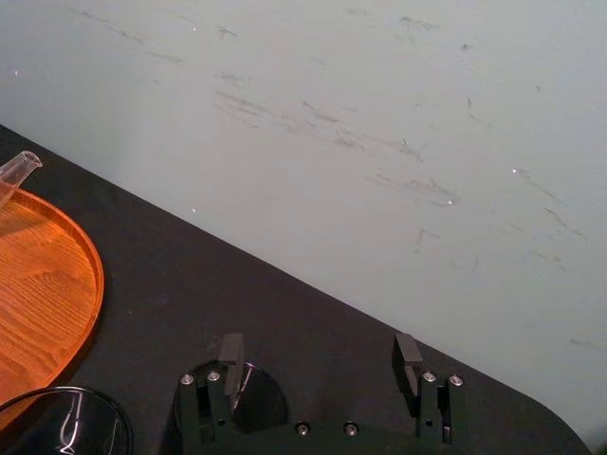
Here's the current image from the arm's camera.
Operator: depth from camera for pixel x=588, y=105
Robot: That's 12.5 inches.
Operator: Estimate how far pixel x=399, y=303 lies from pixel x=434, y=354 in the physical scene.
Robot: Estimated: 2.6 inches.
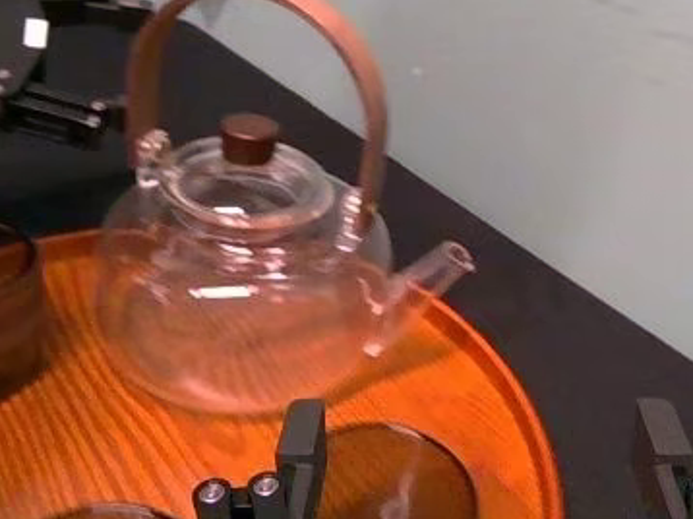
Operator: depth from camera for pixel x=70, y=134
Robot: That's 14.6 inches.
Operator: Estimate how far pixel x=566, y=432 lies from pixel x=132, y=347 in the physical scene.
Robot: Estimated: 8.2 inches.
